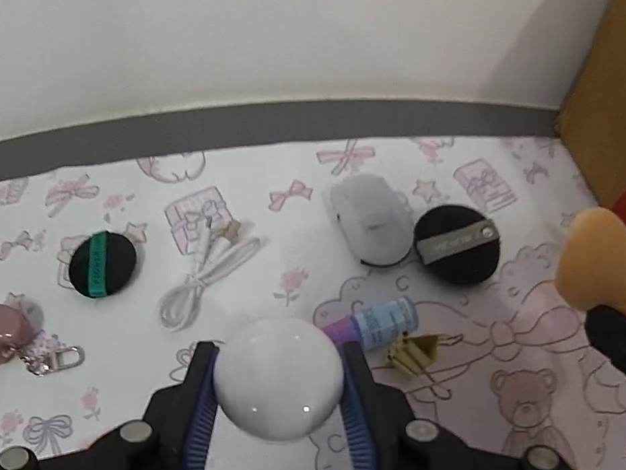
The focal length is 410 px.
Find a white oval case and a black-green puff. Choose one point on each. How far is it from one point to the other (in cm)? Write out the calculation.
White oval case: at (370, 229), depth ≈ 22.8 cm
Black-green puff: at (102, 262), depth ≈ 21.4 cm
Offset across the image ≈ 15.0 cm
Depth offset = 22.8 - 21.4 = 1.4 cm
Total distance = √(offset across the image² + depth offset²) = √(15.0² + 1.4²) = 15.1 cm
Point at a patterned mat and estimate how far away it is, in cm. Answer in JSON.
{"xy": [117, 401], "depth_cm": 18.7}
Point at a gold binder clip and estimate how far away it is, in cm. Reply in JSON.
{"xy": [417, 353], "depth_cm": 17.2}
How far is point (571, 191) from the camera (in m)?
0.261
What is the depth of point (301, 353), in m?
0.104
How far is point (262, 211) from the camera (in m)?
0.248
